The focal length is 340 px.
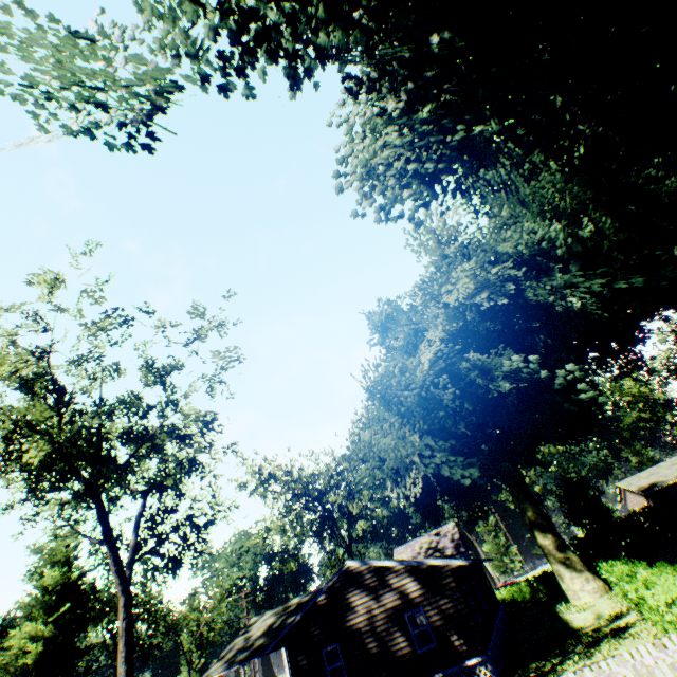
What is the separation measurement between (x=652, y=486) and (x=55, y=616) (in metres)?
59.6

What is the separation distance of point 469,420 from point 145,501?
21535 millimetres

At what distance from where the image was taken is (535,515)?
2439cm

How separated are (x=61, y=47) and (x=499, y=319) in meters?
23.6

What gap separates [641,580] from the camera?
9.38m

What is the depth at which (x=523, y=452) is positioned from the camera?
20.4 meters

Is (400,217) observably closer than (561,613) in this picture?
Yes

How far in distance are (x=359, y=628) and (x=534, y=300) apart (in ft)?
71.6

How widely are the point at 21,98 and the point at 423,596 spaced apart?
23.9 meters

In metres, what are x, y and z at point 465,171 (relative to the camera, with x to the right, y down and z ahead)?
(3.24, -4.24, 8.62)

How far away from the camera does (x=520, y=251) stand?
26078 mm

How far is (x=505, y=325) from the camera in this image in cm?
2242

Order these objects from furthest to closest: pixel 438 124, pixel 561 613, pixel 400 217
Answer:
1. pixel 561 613
2. pixel 400 217
3. pixel 438 124

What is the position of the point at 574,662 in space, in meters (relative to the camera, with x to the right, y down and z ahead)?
(9.61, 13.18, 13.76)

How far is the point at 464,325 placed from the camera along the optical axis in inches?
909

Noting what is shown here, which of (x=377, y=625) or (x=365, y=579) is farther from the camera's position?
(x=365, y=579)

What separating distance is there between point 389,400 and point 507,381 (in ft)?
22.9

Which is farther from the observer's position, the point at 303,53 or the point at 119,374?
the point at 119,374

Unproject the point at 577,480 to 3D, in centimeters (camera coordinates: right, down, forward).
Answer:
(2532, 1510, 3594)

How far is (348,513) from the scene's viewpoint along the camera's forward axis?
40.9 m

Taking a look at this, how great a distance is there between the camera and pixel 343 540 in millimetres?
38031

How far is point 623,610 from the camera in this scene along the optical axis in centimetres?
1723

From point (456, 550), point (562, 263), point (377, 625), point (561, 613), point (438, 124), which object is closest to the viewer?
point (438, 124)
